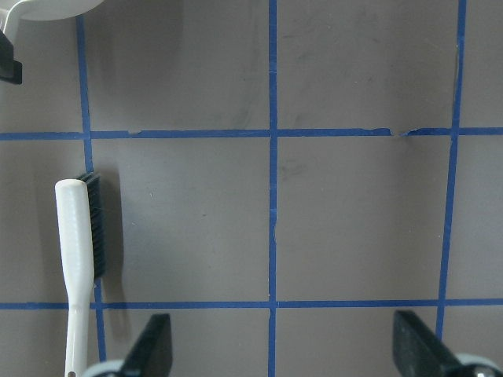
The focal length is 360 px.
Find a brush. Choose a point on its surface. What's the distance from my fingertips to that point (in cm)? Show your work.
Where the fingertips would meet: pixel (280, 322), depth ≈ 16.0 cm
Brush: pixel (77, 195), depth ≈ 43.0 cm
Ahead = object depth - fingertip depth = 43.0 - 16.0 = 27.0 cm
Right of the fingertips ≈ -22.3 cm
Down from the fingertips ≈ -4.8 cm
Total distance = sqrt(ahead^2 + right^2 + down^2) = sqrt(27.0^2 + (-22.3)^2 + (-4.8)^2) = 35.3 cm
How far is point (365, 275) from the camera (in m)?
0.506
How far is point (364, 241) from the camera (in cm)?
49.9
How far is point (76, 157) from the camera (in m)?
0.481
